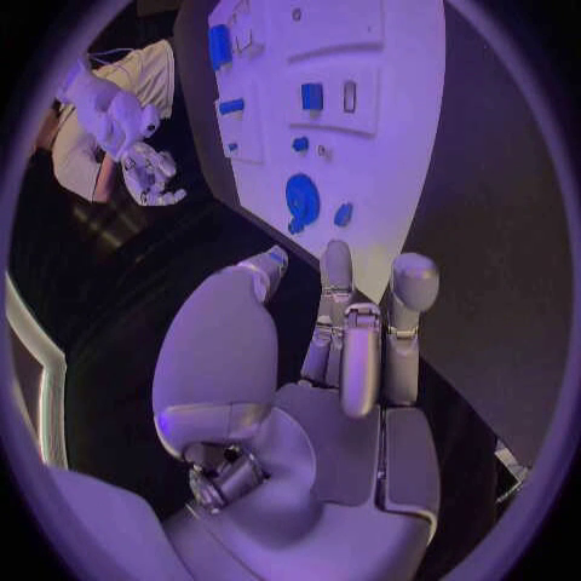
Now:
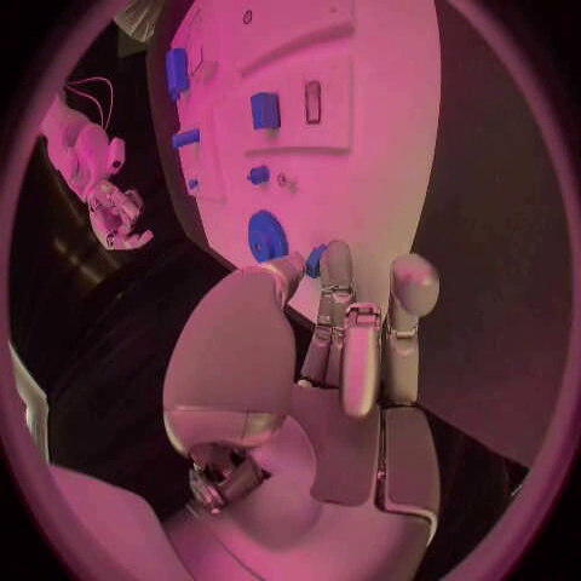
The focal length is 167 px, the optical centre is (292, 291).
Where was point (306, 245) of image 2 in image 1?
[336, 204]
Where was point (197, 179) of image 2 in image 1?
[237, 143]
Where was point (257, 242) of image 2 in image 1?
[294, 199]
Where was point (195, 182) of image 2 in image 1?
[235, 145]
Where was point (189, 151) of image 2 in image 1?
[231, 118]
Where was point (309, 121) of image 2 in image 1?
[345, 110]
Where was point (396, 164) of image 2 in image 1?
[408, 150]
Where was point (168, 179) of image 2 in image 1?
[200, 143]
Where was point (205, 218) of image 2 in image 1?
[239, 179]
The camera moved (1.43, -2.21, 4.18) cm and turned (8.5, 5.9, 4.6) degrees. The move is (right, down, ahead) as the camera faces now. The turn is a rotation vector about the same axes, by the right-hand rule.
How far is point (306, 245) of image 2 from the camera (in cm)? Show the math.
Same point in image 1: (336, 204)
Lens distortion: too large to triangulate
Estimated depth ≈ 16.5 cm
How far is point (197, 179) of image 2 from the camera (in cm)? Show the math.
Same point in image 1: (237, 143)
Lens distortion: too large to triangulate
Estimated depth ≈ 23.0 cm
